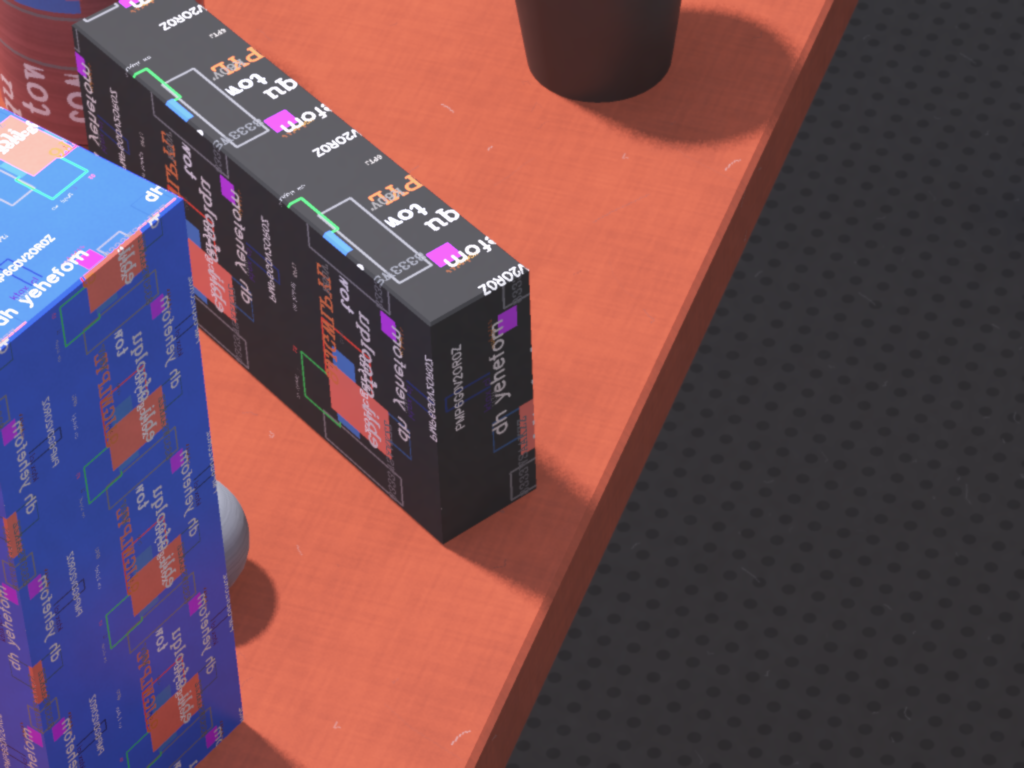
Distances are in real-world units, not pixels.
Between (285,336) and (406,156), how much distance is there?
12.8 centimetres

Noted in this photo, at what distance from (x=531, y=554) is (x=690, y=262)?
0.447ft

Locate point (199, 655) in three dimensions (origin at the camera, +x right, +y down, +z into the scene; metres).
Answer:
(-0.085, 0.074, 1.049)

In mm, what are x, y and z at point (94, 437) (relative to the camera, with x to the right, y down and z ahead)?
(-105, 13, 960)

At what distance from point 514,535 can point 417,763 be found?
0.300 feet

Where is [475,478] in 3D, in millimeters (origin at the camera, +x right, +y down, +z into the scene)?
(-11, 28, 1124)

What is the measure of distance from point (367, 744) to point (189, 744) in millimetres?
51

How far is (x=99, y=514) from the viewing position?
38.48 inches

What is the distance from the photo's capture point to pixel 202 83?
45.22 inches

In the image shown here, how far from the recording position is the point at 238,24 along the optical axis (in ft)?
4.304

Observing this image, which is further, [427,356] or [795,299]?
[795,299]

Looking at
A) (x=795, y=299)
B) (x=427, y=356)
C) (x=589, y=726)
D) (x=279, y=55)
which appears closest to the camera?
(x=427, y=356)

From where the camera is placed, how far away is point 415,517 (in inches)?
44.81

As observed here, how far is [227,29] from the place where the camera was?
3.828ft

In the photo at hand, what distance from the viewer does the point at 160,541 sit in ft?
3.305

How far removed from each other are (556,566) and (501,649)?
0.036m

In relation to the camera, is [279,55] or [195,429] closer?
[195,429]

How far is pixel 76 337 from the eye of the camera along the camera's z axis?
93.5 centimetres

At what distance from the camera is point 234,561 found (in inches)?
43.30

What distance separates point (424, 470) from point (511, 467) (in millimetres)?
30

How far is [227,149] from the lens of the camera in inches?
44.35

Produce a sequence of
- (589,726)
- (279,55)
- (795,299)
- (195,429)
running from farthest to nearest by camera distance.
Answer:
(795,299) → (589,726) → (279,55) → (195,429)

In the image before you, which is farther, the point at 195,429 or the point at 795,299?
the point at 795,299
